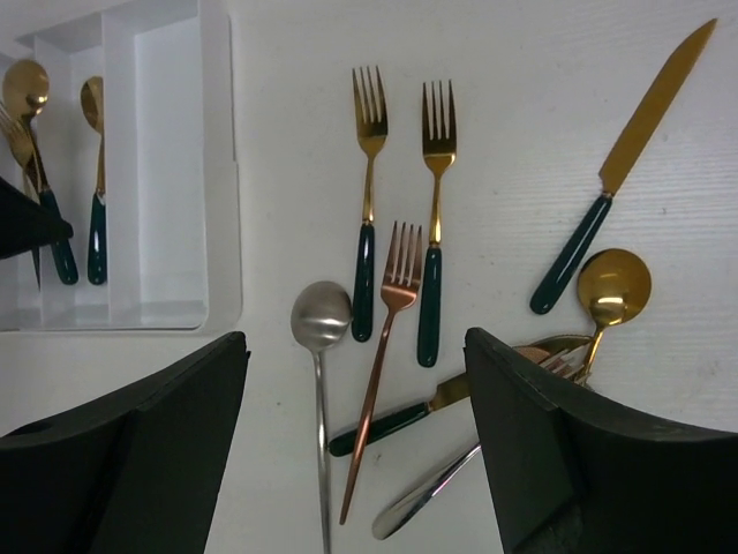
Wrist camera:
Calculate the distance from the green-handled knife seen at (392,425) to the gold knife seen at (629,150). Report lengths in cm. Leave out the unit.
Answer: 23.3
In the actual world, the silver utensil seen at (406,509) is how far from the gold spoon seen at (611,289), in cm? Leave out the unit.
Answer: 20.2
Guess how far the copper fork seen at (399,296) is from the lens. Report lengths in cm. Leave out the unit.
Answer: 31.8
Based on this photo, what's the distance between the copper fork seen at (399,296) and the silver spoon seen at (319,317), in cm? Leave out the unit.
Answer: 6.0
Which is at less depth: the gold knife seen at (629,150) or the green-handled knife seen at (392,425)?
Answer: gold knife
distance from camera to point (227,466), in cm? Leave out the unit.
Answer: 36.9
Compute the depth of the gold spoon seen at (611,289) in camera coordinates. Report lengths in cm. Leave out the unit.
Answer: 27.2
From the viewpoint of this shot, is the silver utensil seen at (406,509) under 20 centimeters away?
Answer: No.
